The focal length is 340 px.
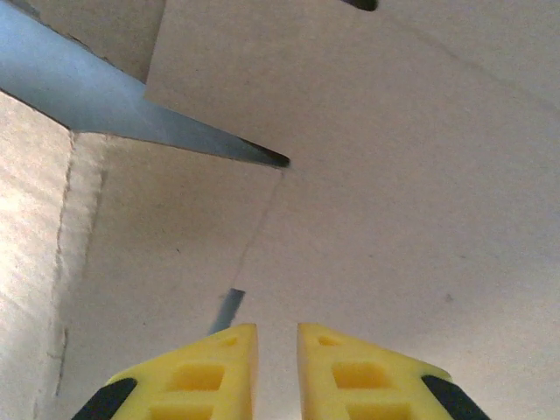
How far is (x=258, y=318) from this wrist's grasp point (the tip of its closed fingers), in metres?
0.060

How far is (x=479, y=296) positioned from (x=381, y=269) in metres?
0.058

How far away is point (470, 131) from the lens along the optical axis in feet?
0.419

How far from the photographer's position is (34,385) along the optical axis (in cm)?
14.6

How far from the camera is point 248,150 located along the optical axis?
11.8 centimetres

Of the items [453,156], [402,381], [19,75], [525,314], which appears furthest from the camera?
[525,314]

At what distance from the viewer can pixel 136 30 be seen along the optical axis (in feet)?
0.318

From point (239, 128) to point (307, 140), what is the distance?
0.079 feet

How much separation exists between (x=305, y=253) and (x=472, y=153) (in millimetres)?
75

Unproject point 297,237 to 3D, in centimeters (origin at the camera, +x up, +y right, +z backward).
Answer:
(-1.0, 0.9, -13.6)

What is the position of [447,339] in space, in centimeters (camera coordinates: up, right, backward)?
(-6.7, 9.0, -17.8)

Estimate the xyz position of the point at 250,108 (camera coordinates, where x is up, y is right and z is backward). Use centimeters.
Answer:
(3.3, -0.8, -11.2)

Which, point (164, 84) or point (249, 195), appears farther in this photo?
point (249, 195)

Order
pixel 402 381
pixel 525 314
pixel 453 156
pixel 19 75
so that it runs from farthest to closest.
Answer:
pixel 525 314, pixel 453 156, pixel 19 75, pixel 402 381

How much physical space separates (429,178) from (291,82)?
6.6cm

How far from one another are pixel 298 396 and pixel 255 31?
0.169 metres

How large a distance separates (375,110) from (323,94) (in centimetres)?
2.0

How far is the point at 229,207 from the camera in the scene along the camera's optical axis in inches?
4.96

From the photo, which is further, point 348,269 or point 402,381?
point 348,269

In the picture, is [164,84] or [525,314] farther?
[525,314]

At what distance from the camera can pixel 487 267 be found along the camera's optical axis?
16.0cm

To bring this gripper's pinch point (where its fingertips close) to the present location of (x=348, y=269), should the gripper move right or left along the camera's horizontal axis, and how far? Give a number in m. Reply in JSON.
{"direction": "right", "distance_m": 0.031}

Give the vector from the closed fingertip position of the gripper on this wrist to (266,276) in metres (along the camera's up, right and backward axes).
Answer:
(0.008, -0.004, -0.049)

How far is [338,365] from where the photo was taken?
0.069 metres

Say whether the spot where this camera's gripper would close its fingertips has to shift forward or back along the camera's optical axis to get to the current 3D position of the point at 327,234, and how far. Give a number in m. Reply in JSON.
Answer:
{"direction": "forward", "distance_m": 0.045}

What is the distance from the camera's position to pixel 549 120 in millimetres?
131

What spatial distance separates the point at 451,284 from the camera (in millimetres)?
161
